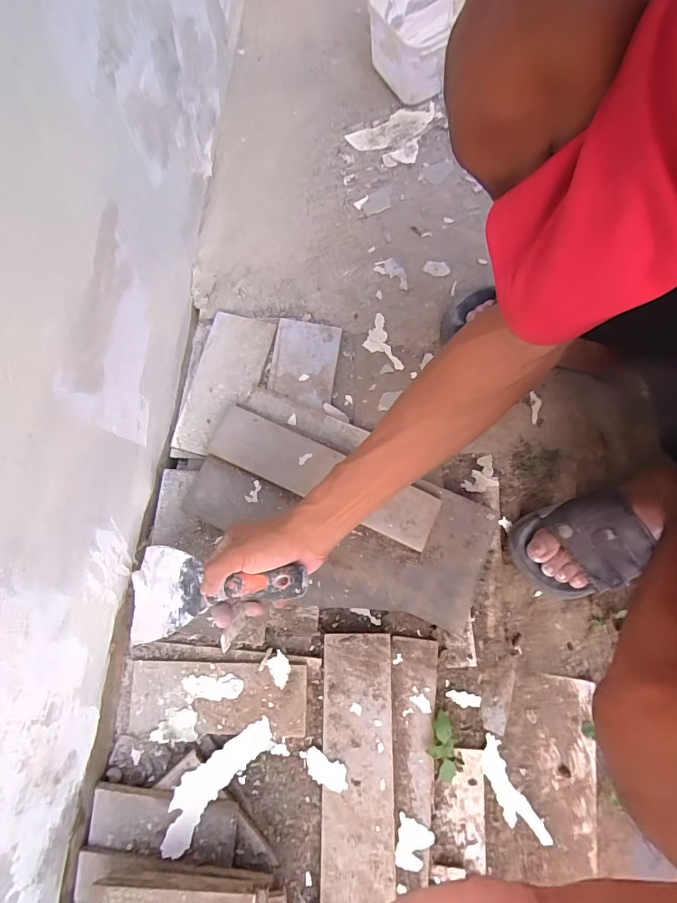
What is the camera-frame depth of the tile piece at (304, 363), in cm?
58.3
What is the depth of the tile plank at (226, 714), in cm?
48.2
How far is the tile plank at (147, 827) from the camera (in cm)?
44.7
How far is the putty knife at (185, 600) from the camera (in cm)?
42.7
